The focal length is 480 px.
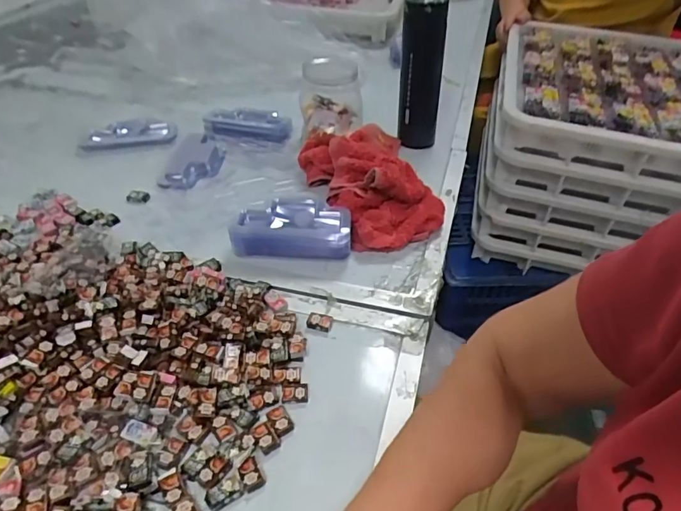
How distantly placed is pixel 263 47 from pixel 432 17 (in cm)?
31.4

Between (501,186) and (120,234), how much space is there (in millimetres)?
575

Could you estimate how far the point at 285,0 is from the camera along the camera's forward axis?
41.35 inches

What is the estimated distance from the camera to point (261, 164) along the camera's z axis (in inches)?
28.24

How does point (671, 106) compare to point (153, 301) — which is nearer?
point (153, 301)

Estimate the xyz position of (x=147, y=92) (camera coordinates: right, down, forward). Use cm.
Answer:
(-35.8, -30.4, 92.6)

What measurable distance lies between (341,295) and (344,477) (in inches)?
7.81

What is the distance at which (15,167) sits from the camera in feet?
2.33

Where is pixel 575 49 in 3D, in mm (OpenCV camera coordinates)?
(470, -410, 927)

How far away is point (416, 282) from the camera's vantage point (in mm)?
562

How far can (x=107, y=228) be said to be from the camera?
2.015 feet

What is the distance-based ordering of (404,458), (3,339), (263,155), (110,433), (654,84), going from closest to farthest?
1. (404,458)
2. (110,433)
3. (3,339)
4. (263,155)
5. (654,84)

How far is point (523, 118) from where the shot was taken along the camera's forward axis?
28.05 inches

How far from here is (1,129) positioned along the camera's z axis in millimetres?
790

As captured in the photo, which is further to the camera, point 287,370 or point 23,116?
point 23,116

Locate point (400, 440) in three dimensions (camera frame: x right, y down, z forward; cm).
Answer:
(4.2, 12.9, 33.4)

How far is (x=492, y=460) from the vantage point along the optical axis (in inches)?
12.58

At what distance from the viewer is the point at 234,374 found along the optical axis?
0.47 m

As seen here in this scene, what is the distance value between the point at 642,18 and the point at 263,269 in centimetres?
108.8

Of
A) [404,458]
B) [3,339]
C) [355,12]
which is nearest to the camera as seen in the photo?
[404,458]

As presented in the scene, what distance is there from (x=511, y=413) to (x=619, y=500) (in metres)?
0.10

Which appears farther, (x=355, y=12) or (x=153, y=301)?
(x=355, y=12)

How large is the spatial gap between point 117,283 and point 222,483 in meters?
0.24
